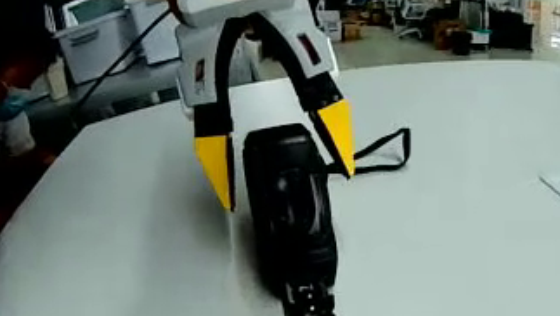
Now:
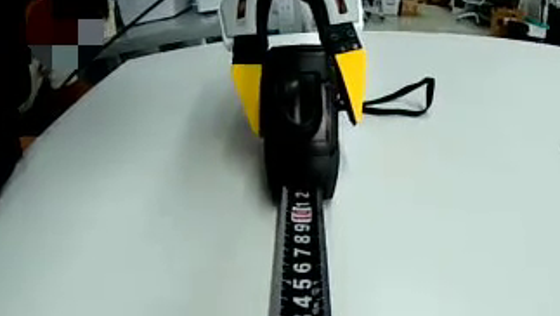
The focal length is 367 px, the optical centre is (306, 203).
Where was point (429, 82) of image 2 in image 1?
[404, 132]
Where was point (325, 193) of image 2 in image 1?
[327, 282]
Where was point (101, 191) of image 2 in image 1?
[85, 290]
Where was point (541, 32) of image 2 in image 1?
[484, 37]
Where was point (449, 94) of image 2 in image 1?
[421, 137]
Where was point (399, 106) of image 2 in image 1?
[378, 162]
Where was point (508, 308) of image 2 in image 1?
out of view
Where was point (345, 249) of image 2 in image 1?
out of view
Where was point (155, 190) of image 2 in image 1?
[142, 285]
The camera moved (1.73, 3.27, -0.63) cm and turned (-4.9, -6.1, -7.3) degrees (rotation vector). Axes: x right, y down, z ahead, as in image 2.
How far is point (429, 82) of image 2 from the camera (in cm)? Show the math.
Match in image 1: (404, 132)
Lens distortion: too large to triangulate
Estimated depth ≈ 31.8 cm
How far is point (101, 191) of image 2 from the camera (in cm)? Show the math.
Match in image 1: (85, 290)
Lens distortion: too large to triangulate
Estimated depth ≈ 25.3 cm
